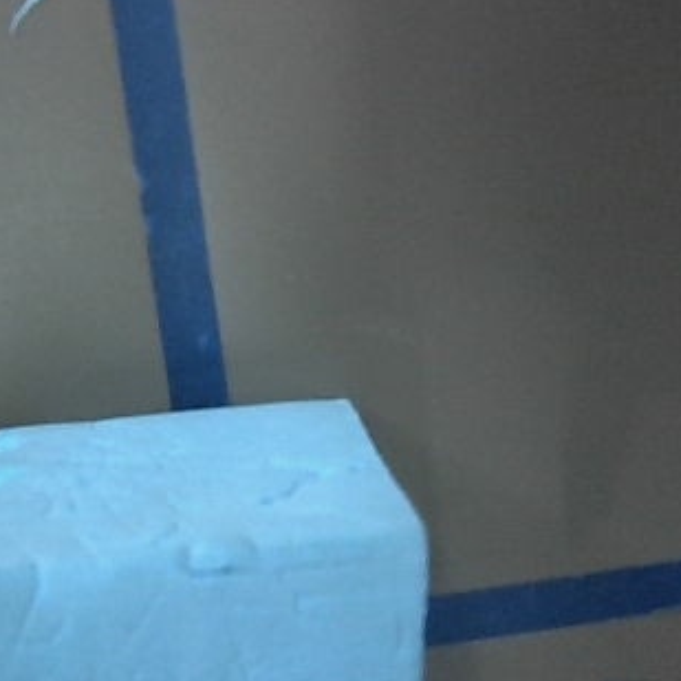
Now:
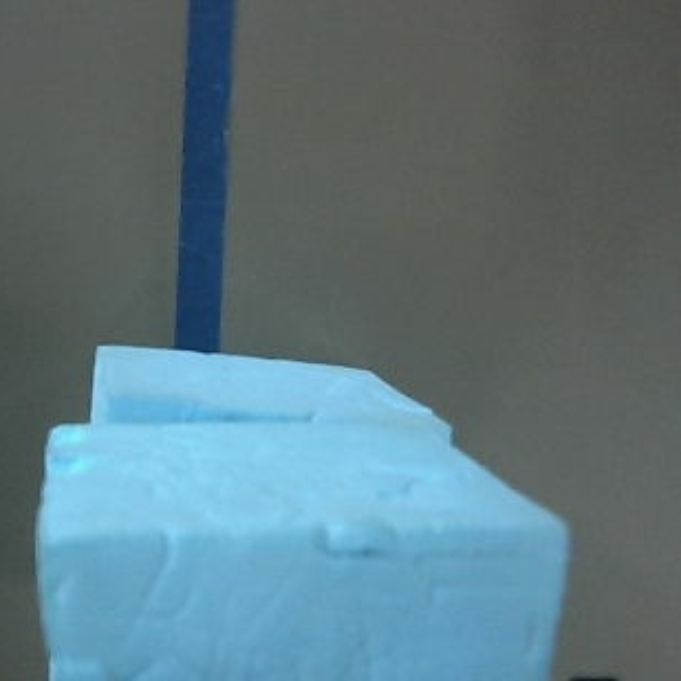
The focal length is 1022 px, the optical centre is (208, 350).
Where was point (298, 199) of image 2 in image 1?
out of view
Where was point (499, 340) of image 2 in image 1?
out of view
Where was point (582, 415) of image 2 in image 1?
out of view
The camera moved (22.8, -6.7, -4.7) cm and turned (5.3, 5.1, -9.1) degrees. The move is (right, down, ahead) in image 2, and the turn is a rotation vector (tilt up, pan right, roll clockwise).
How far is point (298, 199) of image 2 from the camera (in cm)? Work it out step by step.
In image 1: out of view, so can't triangulate
Depth ≈ 22.3 cm
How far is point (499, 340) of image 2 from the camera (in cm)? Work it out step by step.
In image 1: out of view, so can't triangulate
Depth ≈ 23.2 cm
